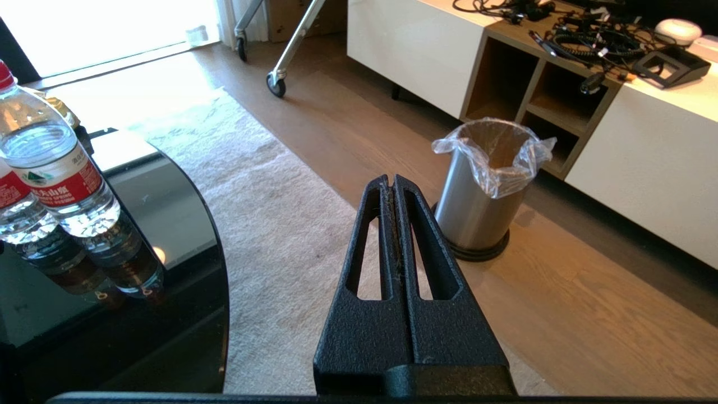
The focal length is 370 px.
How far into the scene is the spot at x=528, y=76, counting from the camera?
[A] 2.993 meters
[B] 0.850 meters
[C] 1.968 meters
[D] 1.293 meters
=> D
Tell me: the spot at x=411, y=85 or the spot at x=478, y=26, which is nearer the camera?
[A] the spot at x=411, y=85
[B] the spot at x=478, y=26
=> B
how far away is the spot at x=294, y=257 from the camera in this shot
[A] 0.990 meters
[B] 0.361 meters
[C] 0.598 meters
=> A
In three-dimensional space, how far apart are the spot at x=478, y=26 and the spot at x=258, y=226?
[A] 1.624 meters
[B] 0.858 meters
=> B
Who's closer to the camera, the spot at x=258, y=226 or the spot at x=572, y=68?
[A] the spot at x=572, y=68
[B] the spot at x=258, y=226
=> A
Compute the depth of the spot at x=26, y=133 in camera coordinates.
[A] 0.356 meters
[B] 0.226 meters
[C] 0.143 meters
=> A
